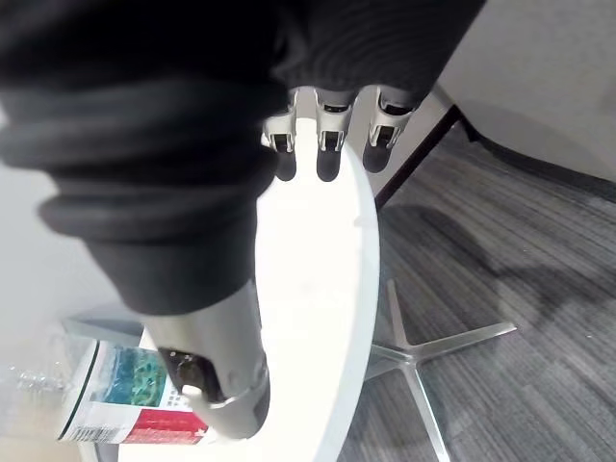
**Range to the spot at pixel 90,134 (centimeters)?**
4.4 centimeters.

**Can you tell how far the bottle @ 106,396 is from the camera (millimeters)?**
226 millimeters.

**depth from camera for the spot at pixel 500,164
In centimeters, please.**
81.4 centimeters.

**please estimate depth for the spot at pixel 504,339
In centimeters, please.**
63.5 centimeters.

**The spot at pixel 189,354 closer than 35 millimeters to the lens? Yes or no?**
No.

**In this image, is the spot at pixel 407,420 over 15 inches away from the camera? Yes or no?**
Yes.

